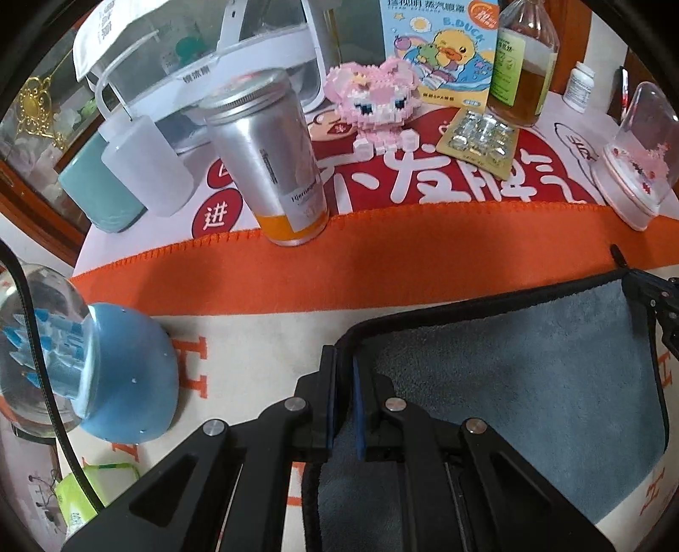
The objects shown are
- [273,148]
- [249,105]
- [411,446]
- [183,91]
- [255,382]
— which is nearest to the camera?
[411,446]

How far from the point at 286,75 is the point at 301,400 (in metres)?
0.141

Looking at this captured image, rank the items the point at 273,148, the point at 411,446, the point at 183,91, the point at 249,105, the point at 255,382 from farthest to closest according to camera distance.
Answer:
1. the point at 183,91
2. the point at 255,382
3. the point at 273,148
4. the point at 249,105
5. the point at 411,446

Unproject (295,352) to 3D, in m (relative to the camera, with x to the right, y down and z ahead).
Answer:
(-0.025, 0.039, 0.153)

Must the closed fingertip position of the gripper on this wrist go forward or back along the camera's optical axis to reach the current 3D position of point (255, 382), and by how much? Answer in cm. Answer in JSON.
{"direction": "forward", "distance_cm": 1.9}

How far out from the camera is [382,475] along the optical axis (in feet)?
0.346

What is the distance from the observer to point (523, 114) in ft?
0.636

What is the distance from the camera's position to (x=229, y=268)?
0.185 m

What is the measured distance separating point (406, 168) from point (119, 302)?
298mm

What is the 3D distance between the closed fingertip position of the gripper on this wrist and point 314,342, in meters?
0.027

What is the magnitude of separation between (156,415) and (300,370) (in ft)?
0.337

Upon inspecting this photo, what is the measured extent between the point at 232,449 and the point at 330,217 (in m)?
0.165

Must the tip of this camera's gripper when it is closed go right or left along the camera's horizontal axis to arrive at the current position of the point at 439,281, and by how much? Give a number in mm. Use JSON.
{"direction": "right", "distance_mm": 64}

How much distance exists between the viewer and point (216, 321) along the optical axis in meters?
0.169

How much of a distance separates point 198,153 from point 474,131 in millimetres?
322

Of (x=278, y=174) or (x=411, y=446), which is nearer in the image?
(x=411, y=446)

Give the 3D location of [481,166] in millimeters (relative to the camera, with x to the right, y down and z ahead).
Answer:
(126, -106, 186)

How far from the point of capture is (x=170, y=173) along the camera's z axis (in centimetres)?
20.1

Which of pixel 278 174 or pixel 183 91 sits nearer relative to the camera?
pixel 278 174

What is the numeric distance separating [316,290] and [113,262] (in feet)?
0.838

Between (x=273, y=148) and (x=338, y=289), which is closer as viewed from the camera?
(x=273, y=148)

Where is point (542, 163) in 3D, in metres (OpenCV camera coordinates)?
(0.214, -0.130, 0.186)

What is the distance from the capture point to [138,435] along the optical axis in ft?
0.370

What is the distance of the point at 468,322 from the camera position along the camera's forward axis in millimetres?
135

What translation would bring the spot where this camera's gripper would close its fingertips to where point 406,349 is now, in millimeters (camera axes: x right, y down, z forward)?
(37, -2, 4)

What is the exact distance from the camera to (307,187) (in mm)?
147

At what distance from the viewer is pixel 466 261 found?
0.158 m
